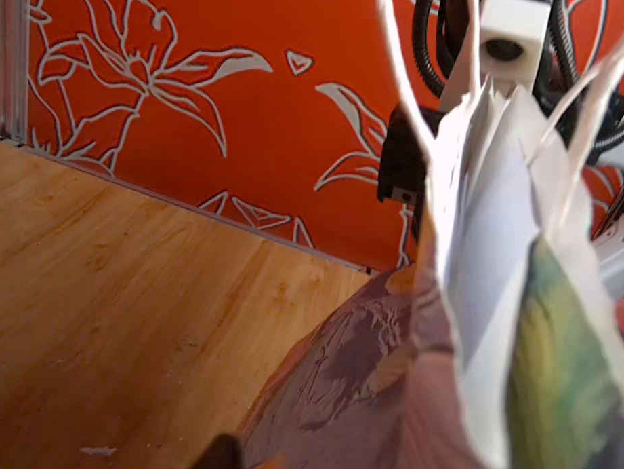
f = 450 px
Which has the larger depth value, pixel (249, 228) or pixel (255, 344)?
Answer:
Pixel (249, 228), by depth.
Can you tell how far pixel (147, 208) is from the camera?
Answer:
The depth is 73.6 centimetres.
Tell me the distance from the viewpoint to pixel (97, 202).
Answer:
71.6 centimetres from the camera.
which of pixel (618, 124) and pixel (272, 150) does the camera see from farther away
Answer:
Pixel (272, 150) is more distant.
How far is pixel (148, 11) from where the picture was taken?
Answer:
Around 71.4 centimetres.
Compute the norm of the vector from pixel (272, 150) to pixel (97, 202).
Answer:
Straight line: 27.0 centimetres.
